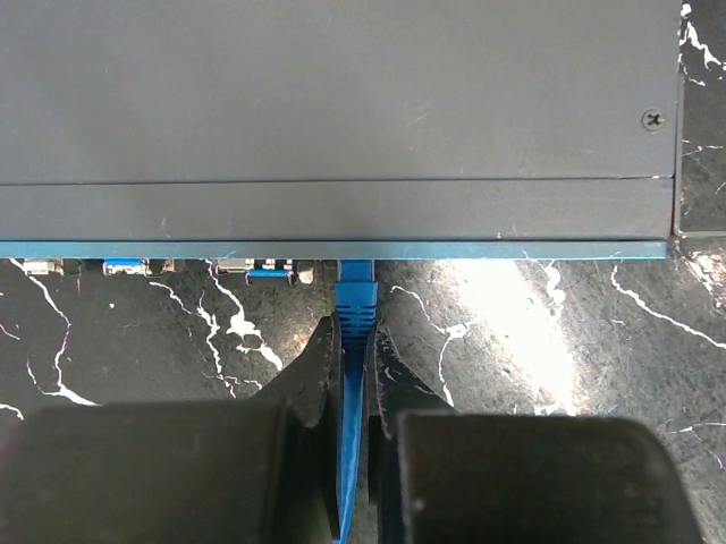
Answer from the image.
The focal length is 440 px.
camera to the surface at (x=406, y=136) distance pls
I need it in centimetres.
11.5
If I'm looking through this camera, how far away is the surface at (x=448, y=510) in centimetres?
4.2
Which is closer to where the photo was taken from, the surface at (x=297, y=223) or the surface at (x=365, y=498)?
surface at (x=297, y=223)
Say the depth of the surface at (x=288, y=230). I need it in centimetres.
11.8
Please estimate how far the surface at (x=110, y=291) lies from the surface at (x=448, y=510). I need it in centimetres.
16.4
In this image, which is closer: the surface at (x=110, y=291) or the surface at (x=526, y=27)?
surface at (x=526, y=27)
